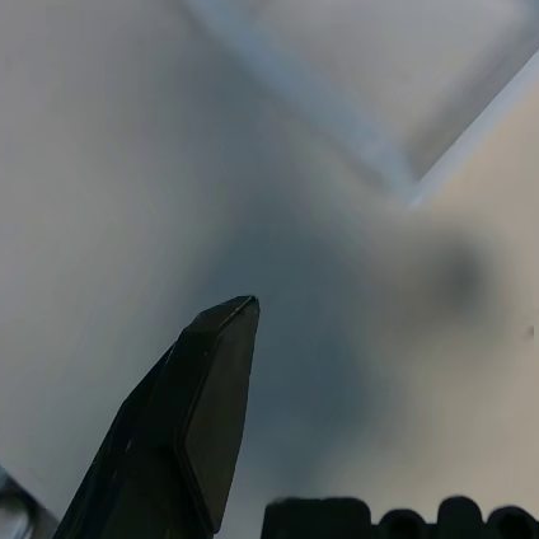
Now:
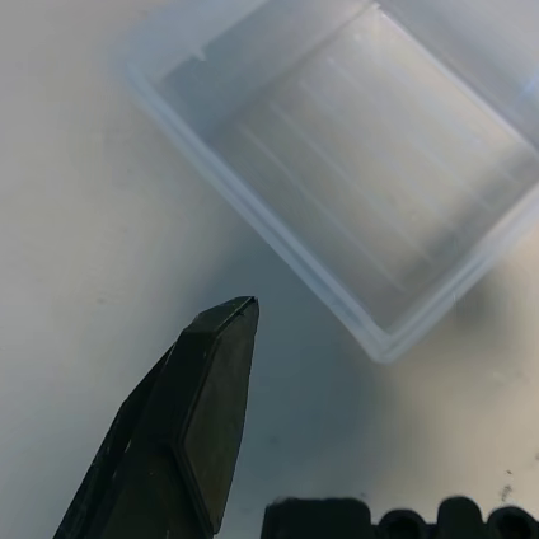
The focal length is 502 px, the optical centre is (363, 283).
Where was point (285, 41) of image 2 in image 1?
out of view
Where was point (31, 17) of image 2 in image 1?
out of view
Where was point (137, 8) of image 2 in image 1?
out of view
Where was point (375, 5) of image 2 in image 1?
out of view
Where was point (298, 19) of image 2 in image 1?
out of view
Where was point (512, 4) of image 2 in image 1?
out of view
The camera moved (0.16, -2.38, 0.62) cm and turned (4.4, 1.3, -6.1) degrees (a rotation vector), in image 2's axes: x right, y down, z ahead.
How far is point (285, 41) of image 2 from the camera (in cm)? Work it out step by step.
Same point in image 1: out of view, so can't triangulate
Depth by eye: about 18.0 cm
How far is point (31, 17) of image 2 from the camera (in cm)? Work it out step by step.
Same point in image 1: out of view, so can't triangulate
Depth by eye: about 18.2 cm
